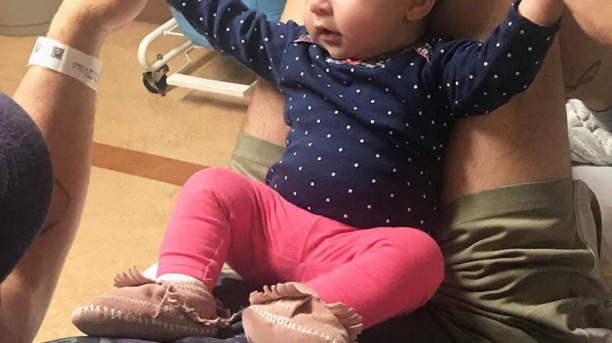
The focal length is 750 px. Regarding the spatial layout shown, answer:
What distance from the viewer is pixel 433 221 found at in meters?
0.93

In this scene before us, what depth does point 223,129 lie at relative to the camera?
2.18m

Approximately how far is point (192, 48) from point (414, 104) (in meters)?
1.68

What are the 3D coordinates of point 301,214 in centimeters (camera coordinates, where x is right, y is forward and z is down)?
(0, 95, 5)

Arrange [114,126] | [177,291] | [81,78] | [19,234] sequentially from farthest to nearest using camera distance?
[114,126] > [81,78] > [177,291] > [19,234]

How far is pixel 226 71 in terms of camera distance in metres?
2.41

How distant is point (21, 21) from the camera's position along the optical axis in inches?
109

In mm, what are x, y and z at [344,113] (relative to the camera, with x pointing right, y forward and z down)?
(52, 988, -77)

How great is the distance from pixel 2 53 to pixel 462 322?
89.8 inches

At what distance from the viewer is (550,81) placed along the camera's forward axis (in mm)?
893

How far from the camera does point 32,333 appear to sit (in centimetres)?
89

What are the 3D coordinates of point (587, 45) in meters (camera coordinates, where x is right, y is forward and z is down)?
(0.38, 0.99, -0.17)

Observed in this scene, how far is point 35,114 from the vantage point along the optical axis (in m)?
0.94

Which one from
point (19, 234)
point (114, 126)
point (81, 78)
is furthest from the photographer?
point (114, 126)

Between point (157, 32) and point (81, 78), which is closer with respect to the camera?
point (81, 78)

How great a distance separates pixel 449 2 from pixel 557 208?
0.32 meters

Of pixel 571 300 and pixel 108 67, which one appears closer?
pixel 571 300

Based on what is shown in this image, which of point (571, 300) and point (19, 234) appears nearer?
point (19, 234)

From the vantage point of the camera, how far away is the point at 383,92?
96cm

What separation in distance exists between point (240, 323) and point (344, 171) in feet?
0.75

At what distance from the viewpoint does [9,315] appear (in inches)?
33.1

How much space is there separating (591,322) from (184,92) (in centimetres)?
169

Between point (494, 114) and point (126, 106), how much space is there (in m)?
1.64
